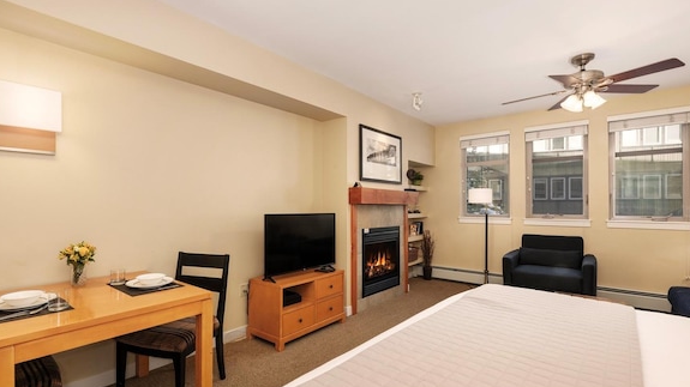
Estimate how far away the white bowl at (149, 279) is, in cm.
213.9
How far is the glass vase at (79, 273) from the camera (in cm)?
215.6
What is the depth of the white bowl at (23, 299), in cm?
168.3
